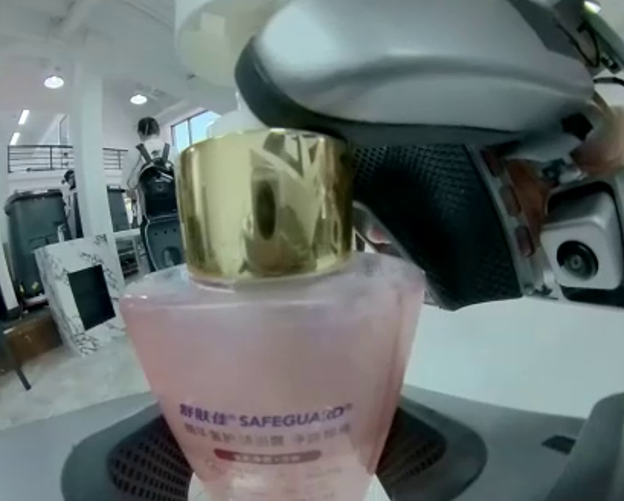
Which is farther from the spot the photo was taken from, the spot at (93, 260) or the spot at (86, 365)?
The spot at (93, 260).
How far from the camera would you say the spot at (89, 303) is?
1123 mm.
how far is the spot at (78, 326) from the spot at (83, 384) in real life
442 mm.
In this picture, how far from the camera is the spot at (78, 326)?
1020 mm.
Please tell me the depth of the spot at (89, 327) as seen from the camera.
1095 mm.
depth of the spot at (112, 269)
1332 mm.
What is the true 3D distance from the spot at (93, 260) to the spot at (89, 327)?
474 mm.
